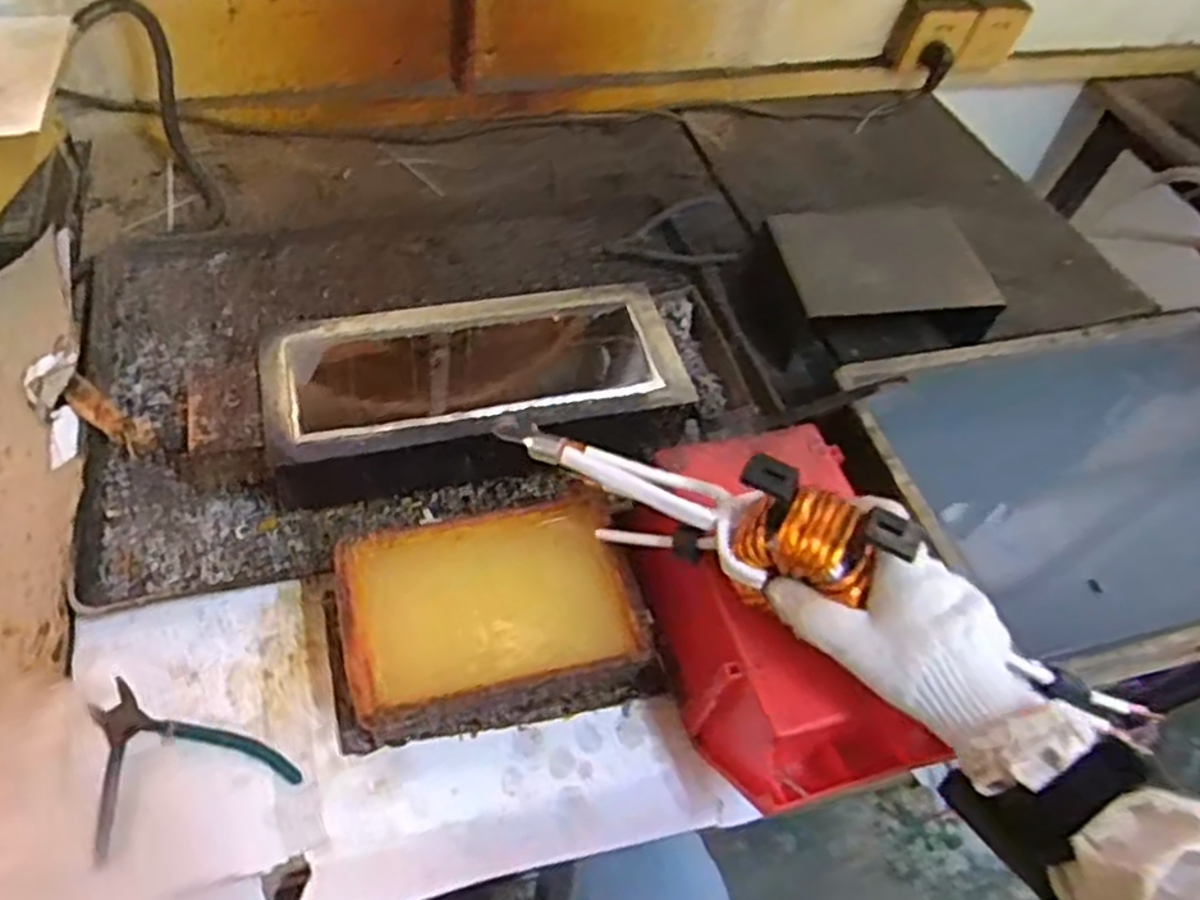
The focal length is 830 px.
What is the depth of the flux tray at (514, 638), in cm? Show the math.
Endpoints: (337, 654), (639, 595)
True span ≈ 22.0 cm
Span in pixels = √((639 − 337)² + (654 − 595)²) = 308 px
Distance = focal length × true span / span in pixels = 830 × 22.0 / 308 = 59.3 cm
